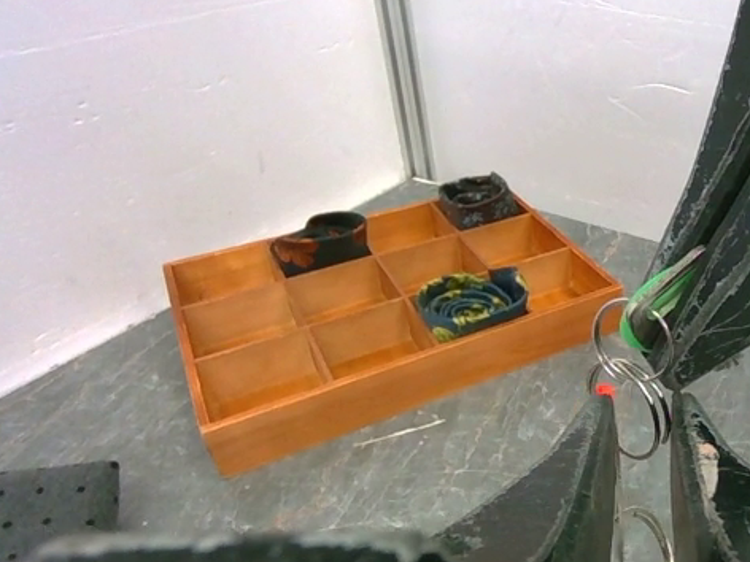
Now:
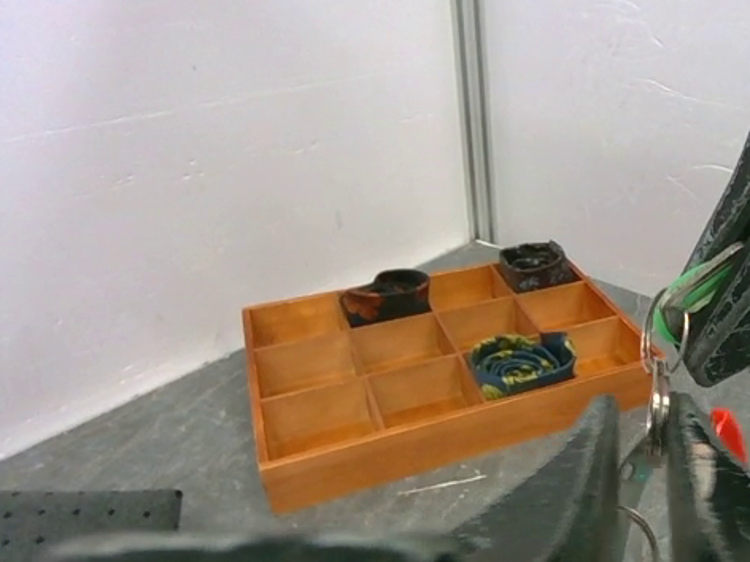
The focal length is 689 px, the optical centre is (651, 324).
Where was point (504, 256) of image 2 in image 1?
[444, 192]
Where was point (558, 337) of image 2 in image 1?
[508, 273]
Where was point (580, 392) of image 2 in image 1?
[536, 327]
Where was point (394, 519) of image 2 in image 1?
[353, 472]
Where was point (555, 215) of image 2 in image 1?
[494, 145]
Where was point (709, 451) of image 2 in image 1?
on the gripper
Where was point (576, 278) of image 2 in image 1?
[521, 211]
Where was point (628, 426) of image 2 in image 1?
[587, 362]
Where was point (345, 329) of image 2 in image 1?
[280, 279]
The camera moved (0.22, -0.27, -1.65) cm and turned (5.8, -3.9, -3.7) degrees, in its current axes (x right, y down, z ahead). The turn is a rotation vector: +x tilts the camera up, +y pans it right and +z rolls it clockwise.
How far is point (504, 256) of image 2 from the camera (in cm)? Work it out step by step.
Match in image 1: (444, 192)
Lens distortion: small
Without the rotation = (444, 192) rotated by (-5.8, 3.9, 3.7) degrees = (503, 254)
Disparity in y = 254 - 256 = -2 px, too small to triangulate
Depth: about 76.9 cm
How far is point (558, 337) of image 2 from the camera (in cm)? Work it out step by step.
Match in image 1: (508, 273)
Lens distortion: small
Without the rotation = (508, 273) rotated by (-5.8, 3.9, 3.7) degrees = (558, 336)
Disparity in y = 336 - 337 = -1 px, too small to triangulate
Depth: about 61.5 cm
